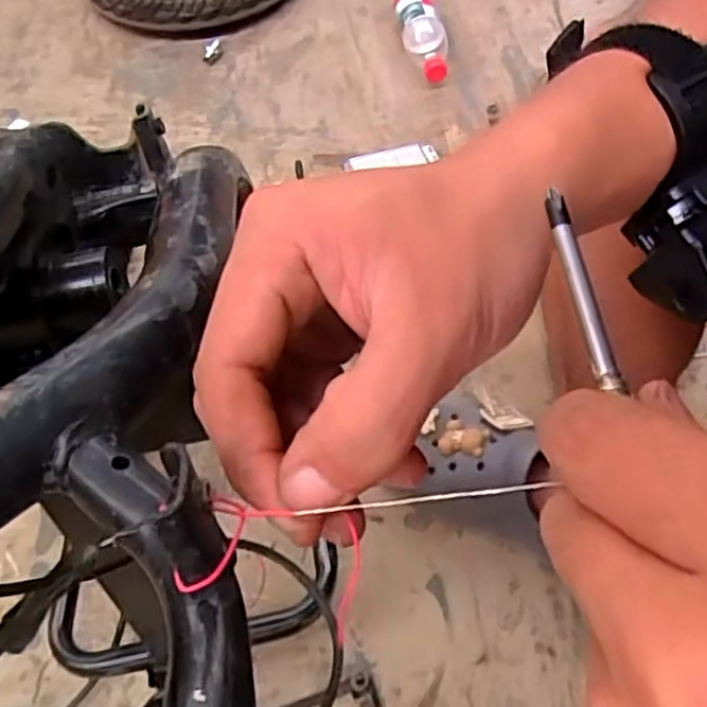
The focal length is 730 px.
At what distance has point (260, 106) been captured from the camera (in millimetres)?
991

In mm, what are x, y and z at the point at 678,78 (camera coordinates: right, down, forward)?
(106, -90, 229)

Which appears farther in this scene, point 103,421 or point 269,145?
point 269,145

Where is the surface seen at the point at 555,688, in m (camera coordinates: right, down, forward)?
(0.156, 0.254, 0.601)

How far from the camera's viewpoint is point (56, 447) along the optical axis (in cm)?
19.0

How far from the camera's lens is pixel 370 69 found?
103.8 centimetres

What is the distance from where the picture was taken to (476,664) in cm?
61.4

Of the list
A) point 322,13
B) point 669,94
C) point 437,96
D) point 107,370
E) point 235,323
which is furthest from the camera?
point 322,13

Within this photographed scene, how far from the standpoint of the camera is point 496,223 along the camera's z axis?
18.8 cm

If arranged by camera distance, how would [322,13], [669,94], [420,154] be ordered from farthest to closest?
[322,13] → [420,154] → [669,94]

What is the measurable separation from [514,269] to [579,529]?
7.6cm

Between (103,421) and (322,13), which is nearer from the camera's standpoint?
(103,421)

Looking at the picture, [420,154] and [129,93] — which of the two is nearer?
[420,154]

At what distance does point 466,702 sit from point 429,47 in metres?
0.841

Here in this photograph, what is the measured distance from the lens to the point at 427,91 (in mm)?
999

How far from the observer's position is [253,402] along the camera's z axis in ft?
0.580

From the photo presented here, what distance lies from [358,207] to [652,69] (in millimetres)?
122

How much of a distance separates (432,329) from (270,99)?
0.916m

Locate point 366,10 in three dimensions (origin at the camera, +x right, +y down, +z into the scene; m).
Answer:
(0.021, -0.560, 1.128)

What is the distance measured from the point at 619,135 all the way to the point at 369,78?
87.7cm

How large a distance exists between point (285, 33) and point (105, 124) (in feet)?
1.045

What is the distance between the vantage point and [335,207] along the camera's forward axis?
7.10 inches

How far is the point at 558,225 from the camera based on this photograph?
6.57 inches
